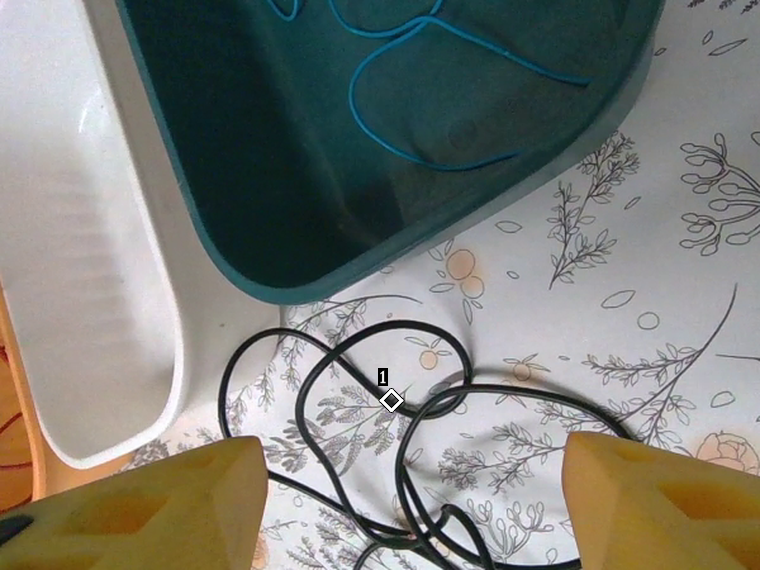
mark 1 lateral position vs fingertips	0.008m to the left.
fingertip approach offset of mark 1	0.102m.
